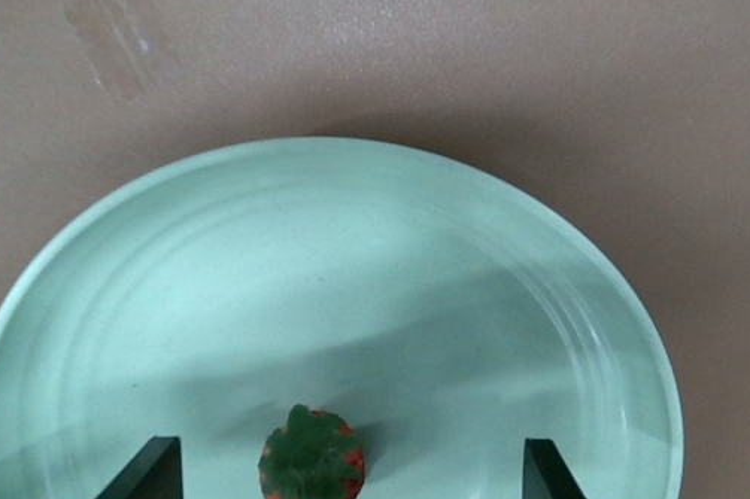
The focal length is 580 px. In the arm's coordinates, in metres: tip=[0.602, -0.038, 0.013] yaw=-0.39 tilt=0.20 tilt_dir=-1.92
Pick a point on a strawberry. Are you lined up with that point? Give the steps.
Strawberry: at (309, 466)
Going straight down, the gripper lands at: (354, 451)
Offset right in the picture ≈ -0.012 m
Offset up in the picture ≈ 0.000 m
Picture right, in the arm's axes = (cos(yaw), sin(yaw)) = (cos(-0.39), sin(-0.39)) = (0.925, -0.380)
Picture up, in the arm's axes = (-sin(yaw), cos(yaw)) = (0.380, 0.925)
Move = offset right · picture right + offset up · picture up = -0.012 · (0.925, -0.380) + 0.000 · (0.380, 0.925) = (-0.011, 0.005) m
Goal = tip + move = (0.602, -0.038) + (-0.011, 0.005) = (0.591, -0.033) m
Distance to move = √((-0.011)² + 0.005²) = 0.012 m
Lined up (within 0.02 m)? 0.012 < 0.02, so yes
